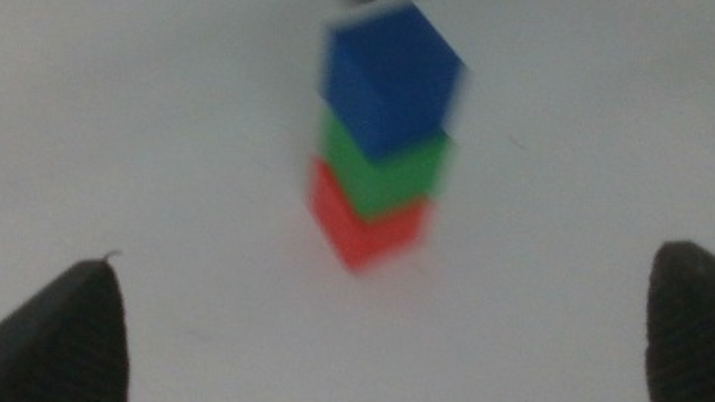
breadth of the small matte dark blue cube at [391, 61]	6.8 centimetres
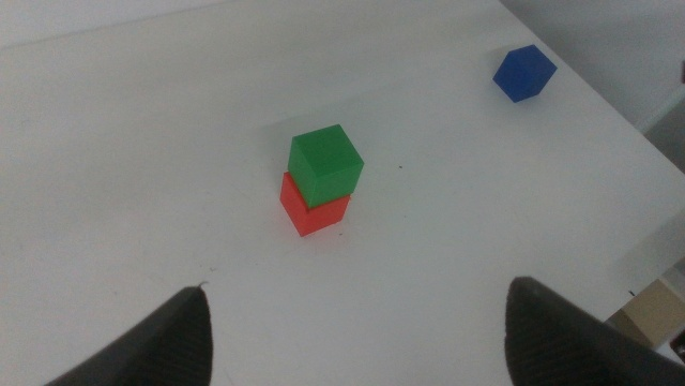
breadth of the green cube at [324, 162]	6.5 centimetres
